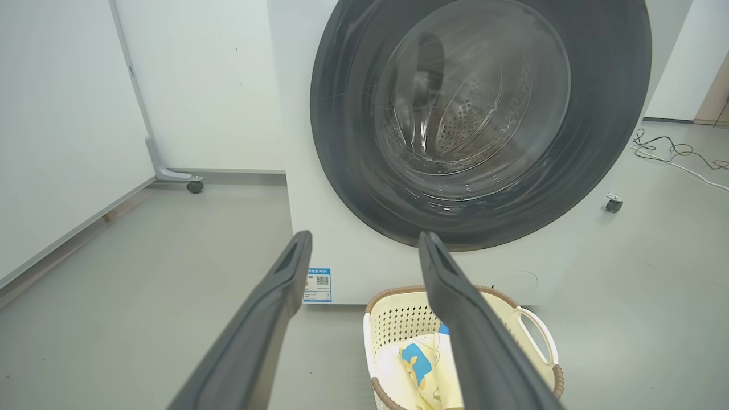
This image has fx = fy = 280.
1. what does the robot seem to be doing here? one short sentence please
it seems to be doing laundry, moving clothes between a basket and a washing machine.
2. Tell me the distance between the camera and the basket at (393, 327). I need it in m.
Roughly 0.553 m
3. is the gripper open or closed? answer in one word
open
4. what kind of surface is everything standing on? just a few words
a smooth grey floor
